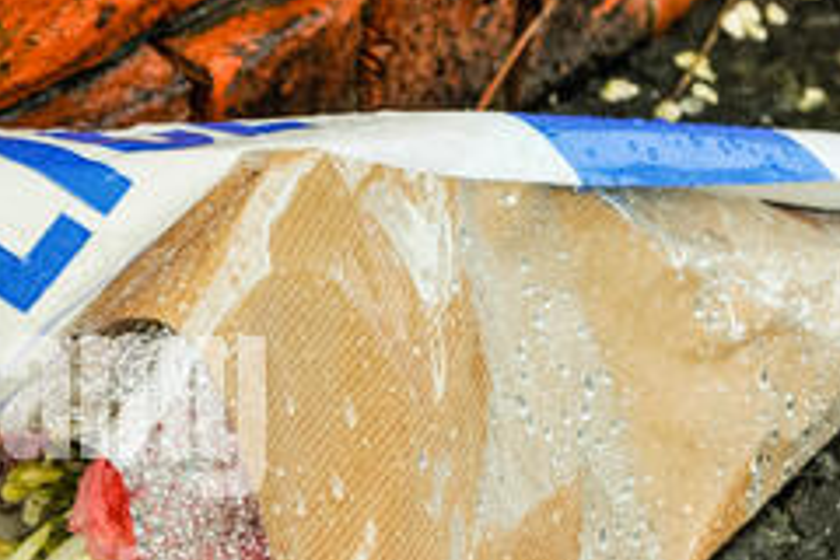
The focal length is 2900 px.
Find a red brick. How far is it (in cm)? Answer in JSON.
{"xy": [281, 54], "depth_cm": 133.2}
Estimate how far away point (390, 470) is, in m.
1.101
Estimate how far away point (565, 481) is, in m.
1.171
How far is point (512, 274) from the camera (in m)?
1.163
